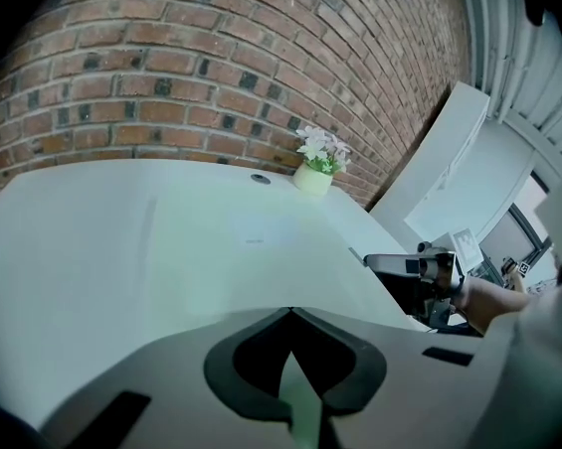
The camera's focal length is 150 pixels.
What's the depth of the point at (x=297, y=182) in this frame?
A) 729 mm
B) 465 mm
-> B) 465 mm
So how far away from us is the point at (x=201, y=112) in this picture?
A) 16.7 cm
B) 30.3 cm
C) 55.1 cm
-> B) 30.3 cm
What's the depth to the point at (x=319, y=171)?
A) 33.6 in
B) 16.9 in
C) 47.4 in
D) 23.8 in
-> B) 16.9 in
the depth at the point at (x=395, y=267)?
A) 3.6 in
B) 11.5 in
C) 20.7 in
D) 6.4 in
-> D) 6.4 in
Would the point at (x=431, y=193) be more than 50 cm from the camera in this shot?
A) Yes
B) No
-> A) Yes
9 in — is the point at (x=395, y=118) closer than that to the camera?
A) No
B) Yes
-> A) No
